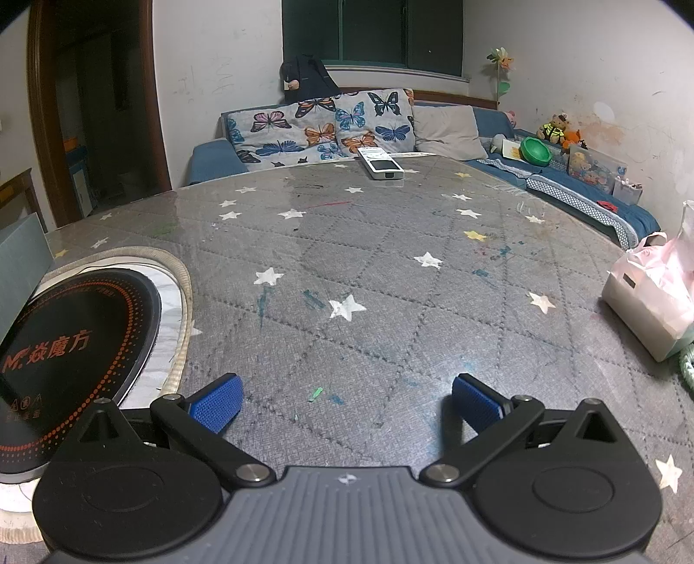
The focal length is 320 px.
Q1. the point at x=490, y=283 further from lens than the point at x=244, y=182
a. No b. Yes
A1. a

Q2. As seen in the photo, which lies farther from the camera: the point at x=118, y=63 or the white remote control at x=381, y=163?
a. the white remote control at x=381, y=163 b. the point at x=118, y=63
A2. b

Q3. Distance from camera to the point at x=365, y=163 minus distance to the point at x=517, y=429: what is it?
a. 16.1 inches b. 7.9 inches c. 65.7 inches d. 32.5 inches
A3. a

